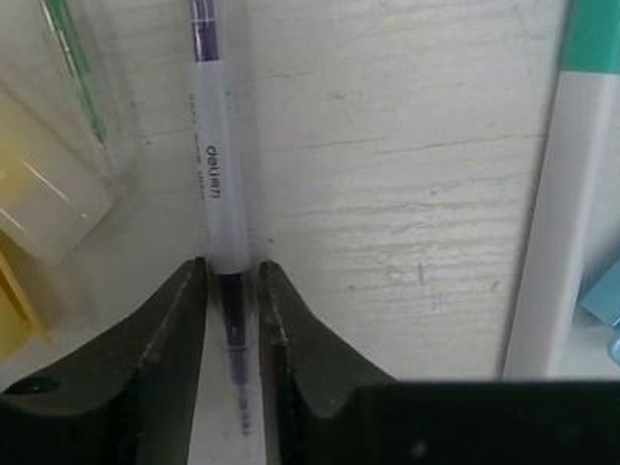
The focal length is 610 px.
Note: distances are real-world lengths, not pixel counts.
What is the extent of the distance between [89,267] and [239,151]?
47mm

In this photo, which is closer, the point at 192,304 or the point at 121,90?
the point at 192,304

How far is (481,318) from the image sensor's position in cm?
15.8

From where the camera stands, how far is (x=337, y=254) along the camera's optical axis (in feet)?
0.493

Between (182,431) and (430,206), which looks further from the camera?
(430,206)

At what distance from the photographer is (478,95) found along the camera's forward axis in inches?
5.60

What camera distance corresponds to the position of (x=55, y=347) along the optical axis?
0.151 metres

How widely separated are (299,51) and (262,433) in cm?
9.8

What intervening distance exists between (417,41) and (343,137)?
2.7 centimetres

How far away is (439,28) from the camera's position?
137mm

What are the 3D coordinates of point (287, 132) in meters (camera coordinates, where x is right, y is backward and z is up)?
(-0.005, -0.141, 0.023)

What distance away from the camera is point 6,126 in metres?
0.124

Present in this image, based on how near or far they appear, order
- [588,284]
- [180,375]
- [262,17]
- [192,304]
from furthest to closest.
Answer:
[588,284]
[262,17]
[192,304]
[180,375]

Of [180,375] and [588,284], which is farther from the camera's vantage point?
[588,284]

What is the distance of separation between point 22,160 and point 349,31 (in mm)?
77

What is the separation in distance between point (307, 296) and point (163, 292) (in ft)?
0.147

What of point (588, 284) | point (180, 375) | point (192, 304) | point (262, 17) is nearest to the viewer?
point (180, 375)

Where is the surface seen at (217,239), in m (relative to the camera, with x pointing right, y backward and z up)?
(-0.022, -0.141, -0.002)

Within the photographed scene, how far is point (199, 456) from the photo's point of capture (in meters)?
0.163

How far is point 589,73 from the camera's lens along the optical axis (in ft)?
0.443

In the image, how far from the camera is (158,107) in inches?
5.38

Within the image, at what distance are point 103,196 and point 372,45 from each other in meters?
0.070

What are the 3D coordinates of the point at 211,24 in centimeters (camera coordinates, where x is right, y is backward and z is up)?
(-2.1, -12.9, 4.5)
